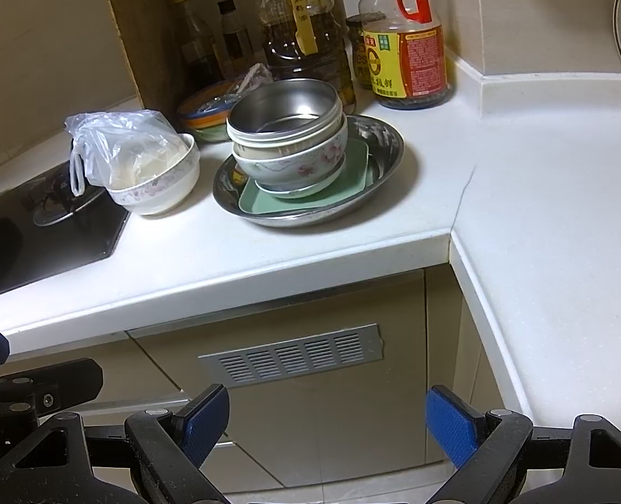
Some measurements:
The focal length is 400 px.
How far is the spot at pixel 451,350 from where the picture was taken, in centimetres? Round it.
Roughly 52 centimetres from the viewpoint.
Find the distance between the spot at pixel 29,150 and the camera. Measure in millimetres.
Somewhere near 877 millimetres.
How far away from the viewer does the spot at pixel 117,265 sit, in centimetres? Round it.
45 centimetres or so.
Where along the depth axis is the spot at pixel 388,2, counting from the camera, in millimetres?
It's 472 millimetres away.
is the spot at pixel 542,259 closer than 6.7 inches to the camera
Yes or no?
No
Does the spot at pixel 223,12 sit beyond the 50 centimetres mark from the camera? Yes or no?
Yes
